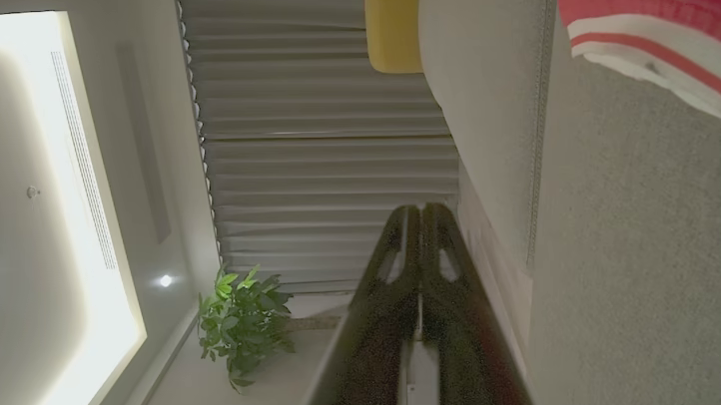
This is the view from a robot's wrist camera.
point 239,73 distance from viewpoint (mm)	3655
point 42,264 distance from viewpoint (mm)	3001
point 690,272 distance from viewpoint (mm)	185
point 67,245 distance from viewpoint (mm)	3209
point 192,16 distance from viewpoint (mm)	3532
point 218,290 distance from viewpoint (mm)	3676
